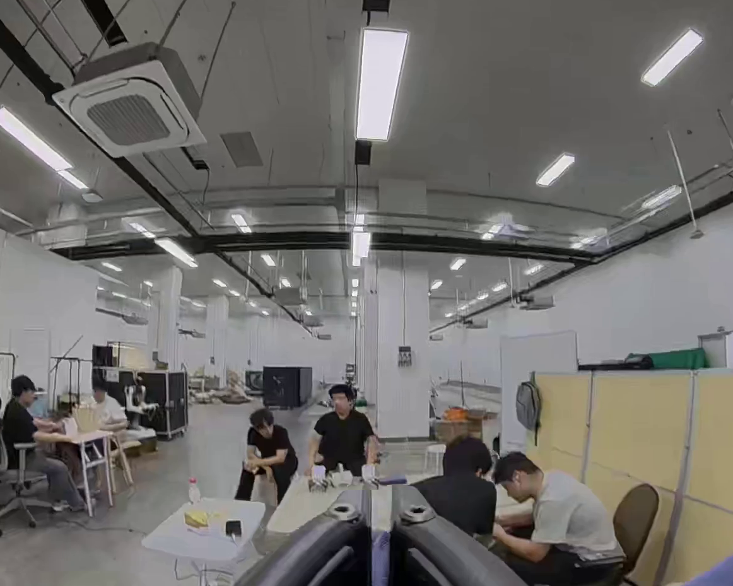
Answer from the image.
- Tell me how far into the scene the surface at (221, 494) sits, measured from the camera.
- Roughly 3.389 metres.
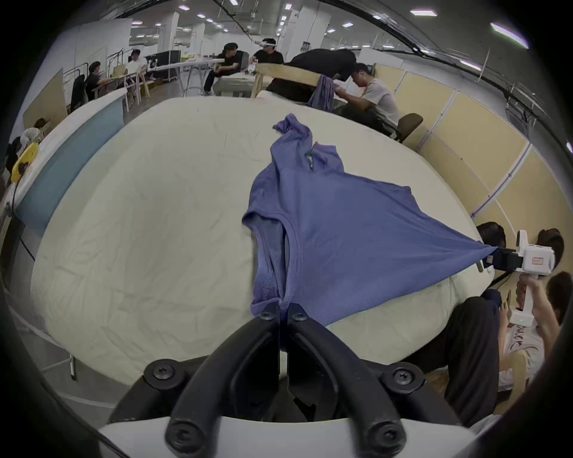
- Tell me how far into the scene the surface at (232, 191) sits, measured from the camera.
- Roughly 0.307 metres.
